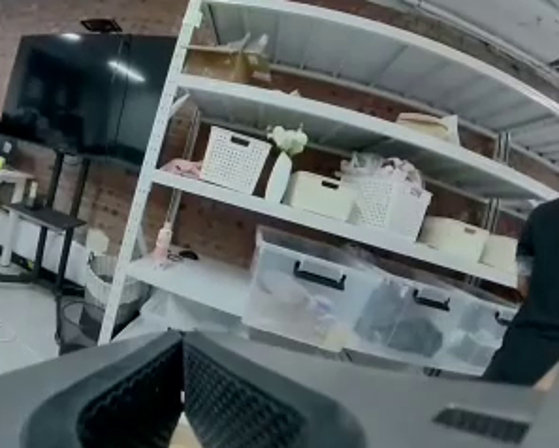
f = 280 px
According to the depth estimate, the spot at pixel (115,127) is 1.21 m from the camera.
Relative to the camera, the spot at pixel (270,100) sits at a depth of 1.08 m.
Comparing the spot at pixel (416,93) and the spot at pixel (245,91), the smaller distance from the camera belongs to the spot at pixel (245,91).
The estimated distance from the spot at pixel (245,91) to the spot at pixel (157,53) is 0.57 m.
